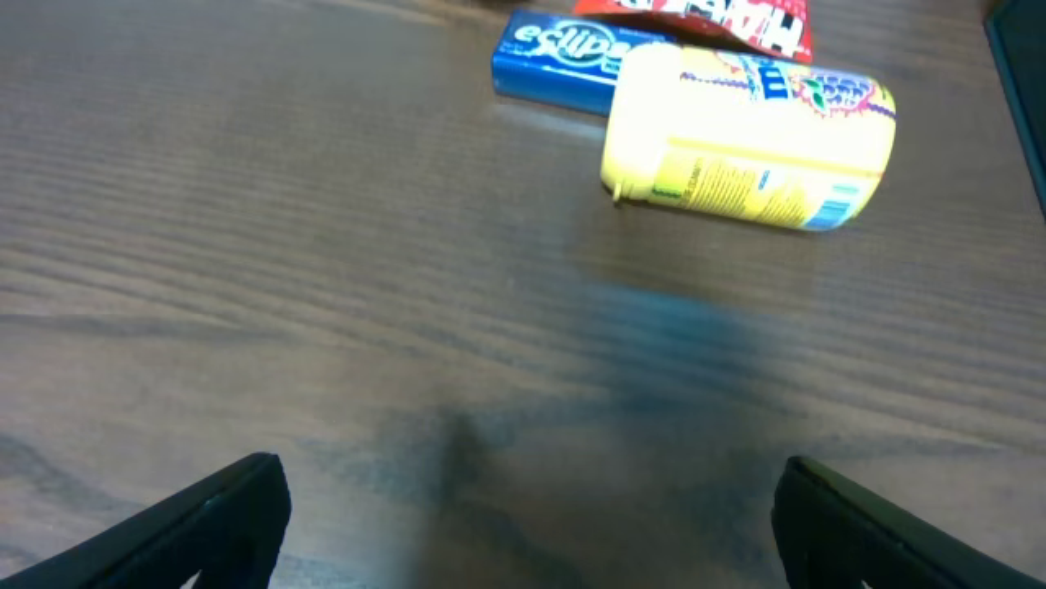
I'm curious how wide the yellow bottle is. Roughly is fine.
Answer: 55 mm
farther from camera: the yellow bottle or the red packet?
Answer: the red packet
How long is the yellow bottle, as best you can tell? Roughly is fine.
Answer: 92 mm
Please tell me the depth of the blue Oreo pack as seen from the camera. Roughly is fine.
Answer: 231 mm
